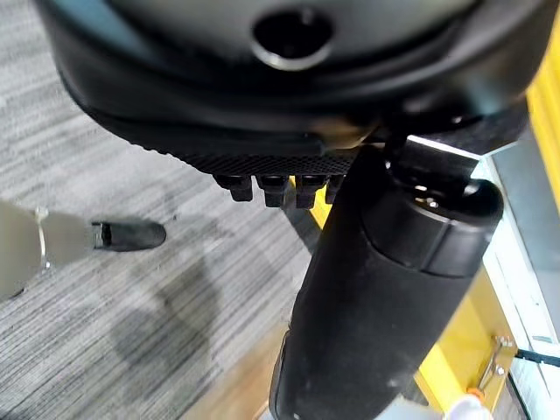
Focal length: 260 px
pixel x=539, y=109 or pixel x=66, y=382 farther away	pixel x=66, y=382
camera depth of pixel x=184, y=324 (cm)	58.6
closer to viewer pixel x=138, y=398 vs pixel x=177, y=63	pixel x=177, y=63
camera range to pixel x=69, y=311 (cm)	50.2
depth at pixel x=114, y=301 (cm)	53.3
